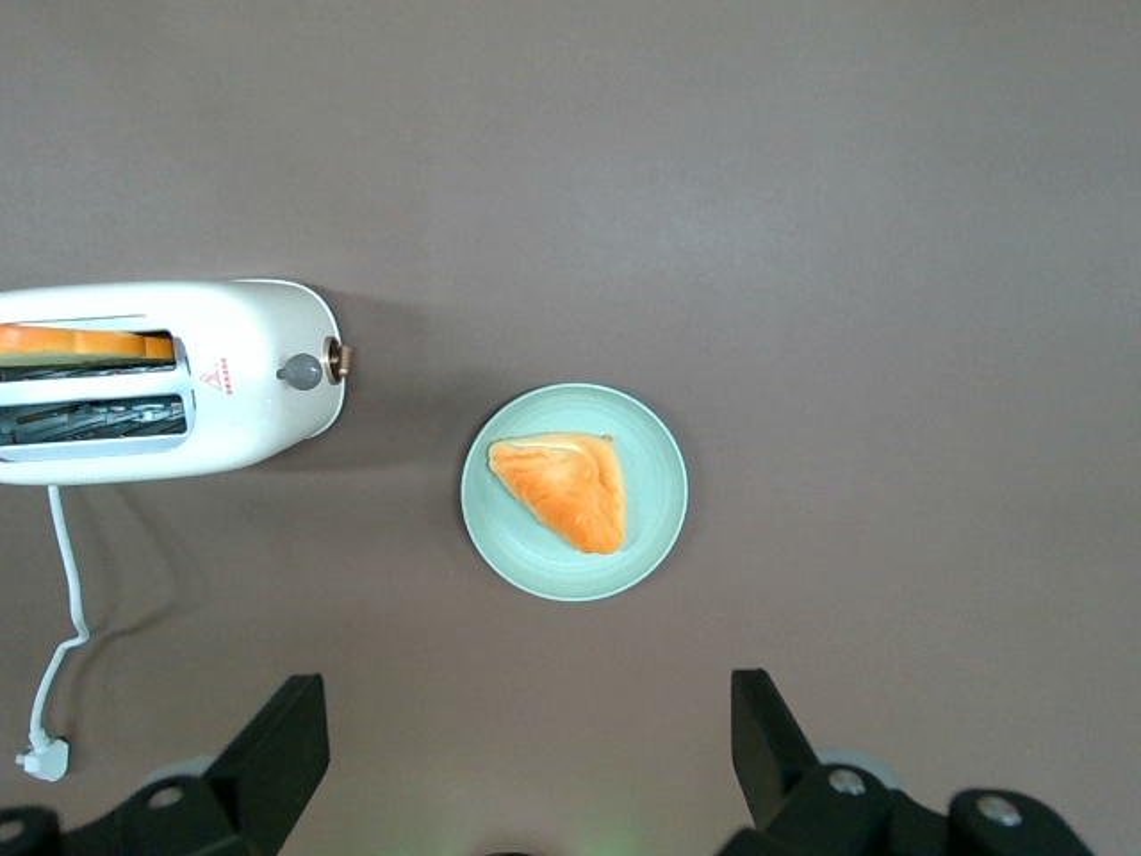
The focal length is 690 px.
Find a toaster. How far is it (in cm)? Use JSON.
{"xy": [246, 384], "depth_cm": 44.2}
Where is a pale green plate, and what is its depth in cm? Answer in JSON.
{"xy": [517, 544], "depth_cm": 63.2}
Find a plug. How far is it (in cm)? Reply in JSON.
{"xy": [45, 762], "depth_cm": 63.9}
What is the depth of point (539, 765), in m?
0.68
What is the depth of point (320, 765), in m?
0.14
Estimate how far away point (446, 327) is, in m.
0.60
